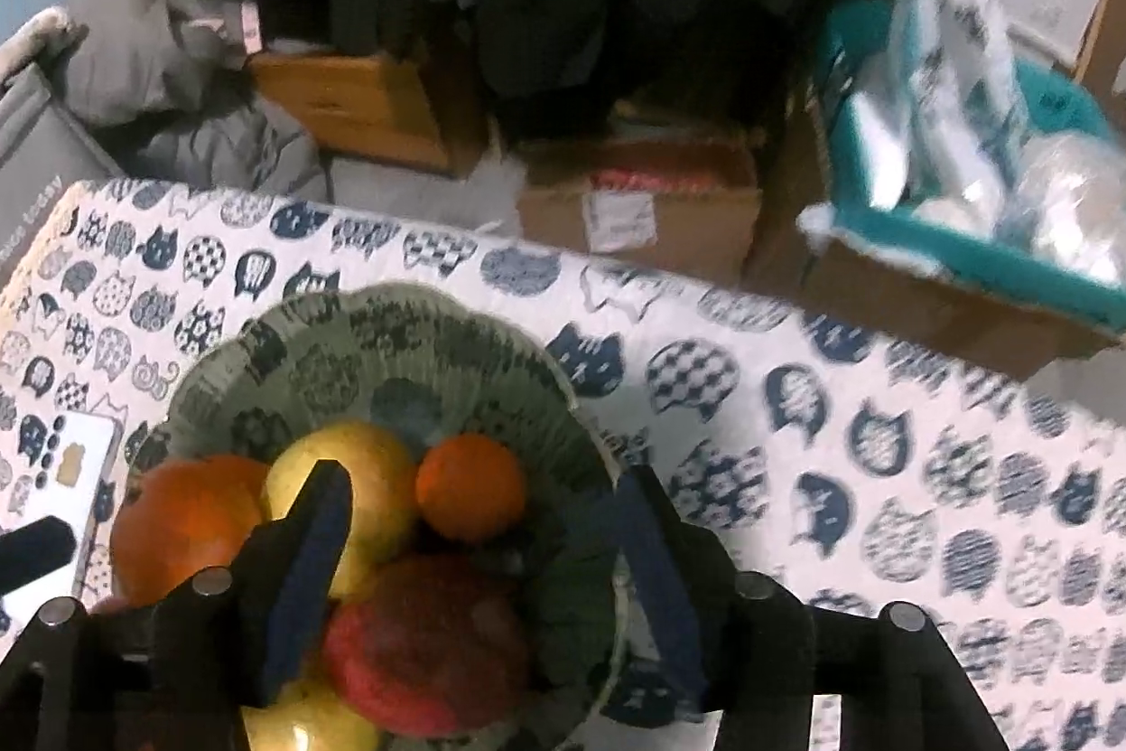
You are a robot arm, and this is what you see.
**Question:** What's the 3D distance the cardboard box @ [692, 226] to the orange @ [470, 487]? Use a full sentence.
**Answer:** The 3D distance between the cardboard box @ [692, 226] and the orange @ [470, 487] comes to 47.1 centimetres.

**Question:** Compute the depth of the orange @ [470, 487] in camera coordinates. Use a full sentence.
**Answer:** The photo places the orange @ [470, 487] at a depth of 20.7 centimetres.

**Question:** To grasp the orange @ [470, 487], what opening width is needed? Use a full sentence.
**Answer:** The real-world width of the orange @ [470, 487] is close to 4.2 centimetres.

